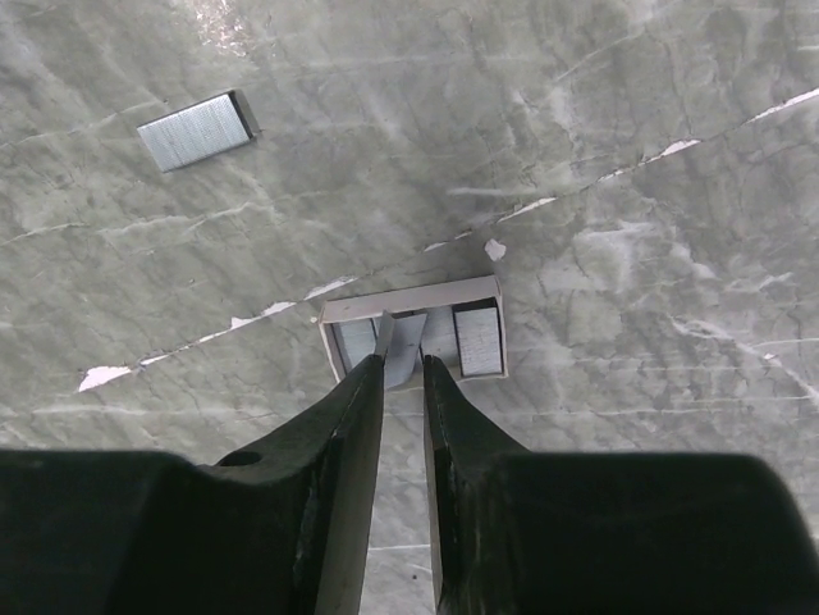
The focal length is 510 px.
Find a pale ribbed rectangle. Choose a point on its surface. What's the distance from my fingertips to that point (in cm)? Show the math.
Where the fingertips would meet: pixel (400, 367), depth ≈ 14.9 cm
Pale ribbed rectangle: pixel (206, 128), depth ≈ 13.1 cm
Forward = object depth − fingertip depth = 13.1 − 14.9 = -1.8 cm
Right of the fingertips ≈ -5.0 cm
Down from the fingertips ≈ -6.4 cm
Total distance = √(forward² + right² + down²) = √((-1.8)² + (-5.0)² + (-6.4)²) = 8.3 cm
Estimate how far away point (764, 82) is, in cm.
12.9
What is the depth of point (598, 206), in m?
0.145
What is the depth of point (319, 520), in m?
0.063
